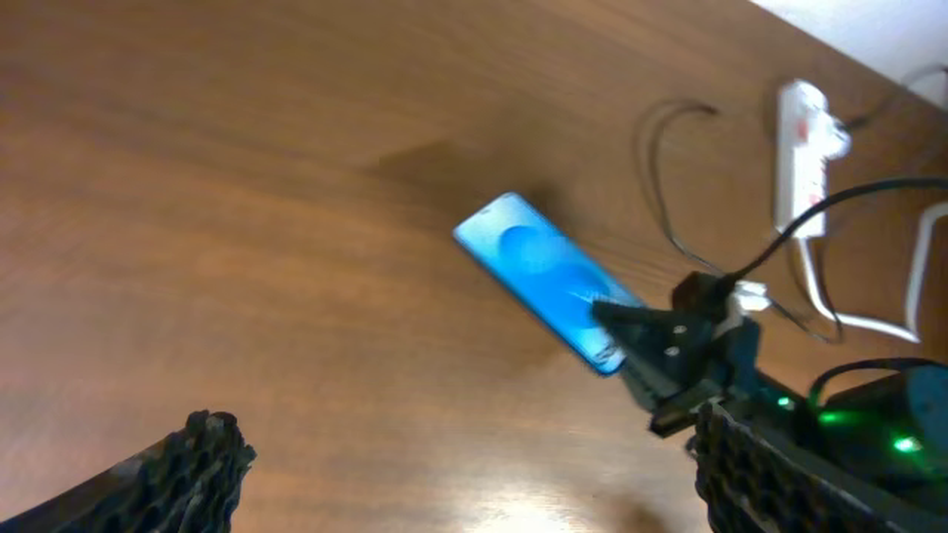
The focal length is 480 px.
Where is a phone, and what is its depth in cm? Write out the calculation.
Pixel: (511, 239)
Endpoints: (529, 307), (581, 252)
Apparent size = √((581 - 529)² + (307 - 252)²) = 76 px
Real size ≈ 6.4 cm
Depth = focal length · real size / apparent size = 480 · 6.4 / 76 = 40.4 cm
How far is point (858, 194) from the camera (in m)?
0.651
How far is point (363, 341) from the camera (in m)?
0.419
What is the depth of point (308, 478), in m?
0.391
